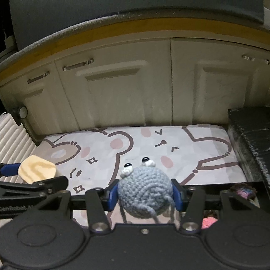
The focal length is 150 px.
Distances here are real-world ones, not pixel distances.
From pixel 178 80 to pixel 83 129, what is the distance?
39.0 centimetres

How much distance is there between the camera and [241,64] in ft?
1.12

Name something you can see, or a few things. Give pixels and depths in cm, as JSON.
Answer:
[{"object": "round grey-blue crocheted toy", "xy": [145, 192], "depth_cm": 10.4}]

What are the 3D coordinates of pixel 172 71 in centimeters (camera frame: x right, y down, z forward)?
(10.2, -18.0, 40.3)

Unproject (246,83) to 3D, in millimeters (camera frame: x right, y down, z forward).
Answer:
(348, -171, 376)

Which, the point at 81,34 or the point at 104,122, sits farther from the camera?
the point at 104,122

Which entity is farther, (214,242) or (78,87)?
(78,87)

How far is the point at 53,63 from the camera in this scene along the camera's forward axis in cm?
40.4

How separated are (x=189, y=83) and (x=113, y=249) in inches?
17.91

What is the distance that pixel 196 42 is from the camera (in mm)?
333

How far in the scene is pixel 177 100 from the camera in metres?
0.46

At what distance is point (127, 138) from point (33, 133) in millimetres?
460

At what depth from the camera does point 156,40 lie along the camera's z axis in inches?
13.64

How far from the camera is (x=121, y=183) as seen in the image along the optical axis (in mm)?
116

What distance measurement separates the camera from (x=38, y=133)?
61.3 centimetres

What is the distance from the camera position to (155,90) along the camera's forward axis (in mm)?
448

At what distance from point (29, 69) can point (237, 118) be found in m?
0.69

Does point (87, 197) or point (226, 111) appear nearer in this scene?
point (87, 197)
